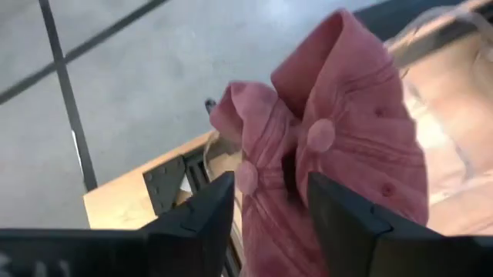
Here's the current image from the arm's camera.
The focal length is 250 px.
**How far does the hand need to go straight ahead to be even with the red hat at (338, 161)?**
0.4 inches

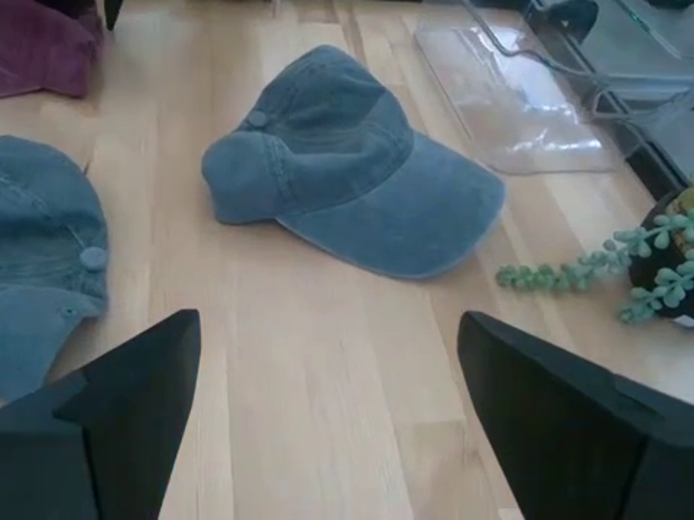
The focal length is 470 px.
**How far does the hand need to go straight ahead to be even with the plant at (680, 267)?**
6.8 inches

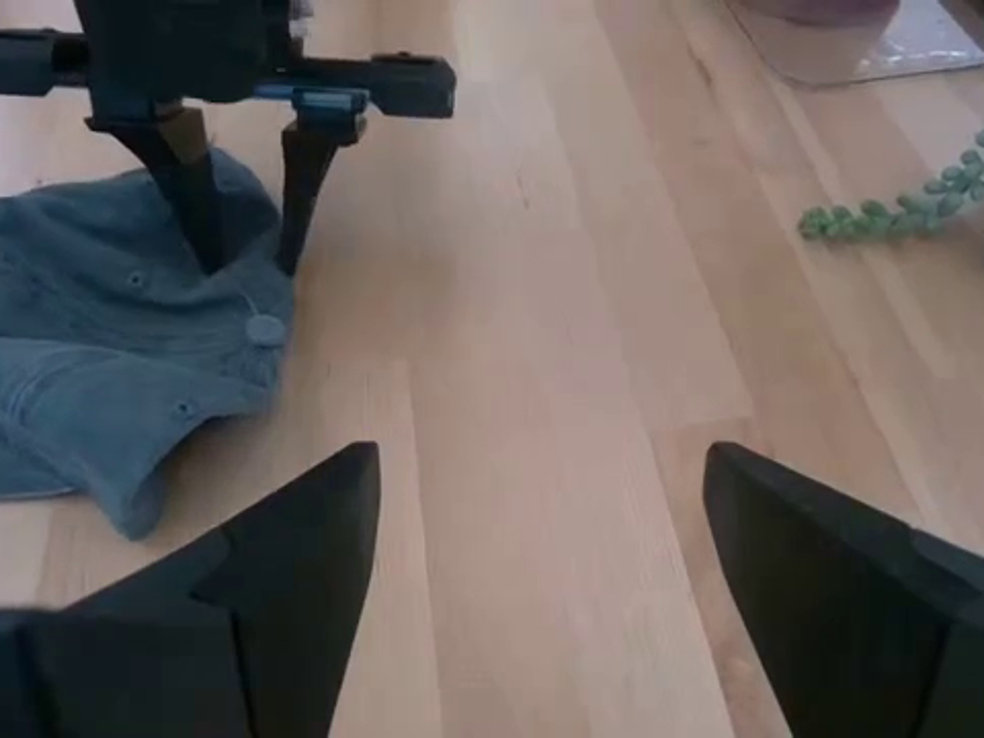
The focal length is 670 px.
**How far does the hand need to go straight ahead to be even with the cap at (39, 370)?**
4.7 inches

